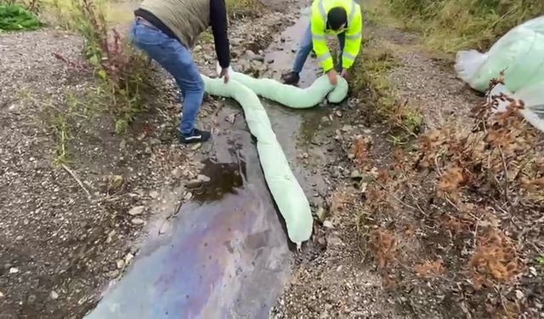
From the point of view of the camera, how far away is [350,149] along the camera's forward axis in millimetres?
4504

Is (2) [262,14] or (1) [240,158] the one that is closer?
(1) [240,158]

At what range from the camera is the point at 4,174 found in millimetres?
3645

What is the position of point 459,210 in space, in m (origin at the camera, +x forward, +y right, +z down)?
(3.21, 1.35, 0.37)

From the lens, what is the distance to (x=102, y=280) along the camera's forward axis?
3244mm

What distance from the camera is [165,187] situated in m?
3.98

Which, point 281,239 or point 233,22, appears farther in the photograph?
point 233,22

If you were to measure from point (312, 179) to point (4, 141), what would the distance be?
9.00ft

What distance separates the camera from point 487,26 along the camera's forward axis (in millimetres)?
5730

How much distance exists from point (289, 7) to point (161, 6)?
4.49 meters

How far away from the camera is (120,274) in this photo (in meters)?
3.30

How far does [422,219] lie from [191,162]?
7.02 ft

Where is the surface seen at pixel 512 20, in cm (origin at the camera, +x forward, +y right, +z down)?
(561, 303, -174)

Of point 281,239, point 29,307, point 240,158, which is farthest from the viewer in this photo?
point 240,158

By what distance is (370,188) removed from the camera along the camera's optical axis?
149 inches

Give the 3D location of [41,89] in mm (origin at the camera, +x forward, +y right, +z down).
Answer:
(4379, -2269, -685)

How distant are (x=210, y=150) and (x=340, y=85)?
1703 millimetres

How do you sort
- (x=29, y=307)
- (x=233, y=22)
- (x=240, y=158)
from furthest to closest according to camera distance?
(x=233, y=22) > (x=240, y=158) > (x=29, y=307)

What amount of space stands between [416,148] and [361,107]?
3.78 feet

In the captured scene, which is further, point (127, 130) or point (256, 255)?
point (127, 130)

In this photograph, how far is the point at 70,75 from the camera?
4.65 metres

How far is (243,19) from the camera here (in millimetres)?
6824

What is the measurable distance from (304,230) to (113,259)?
1484 mm
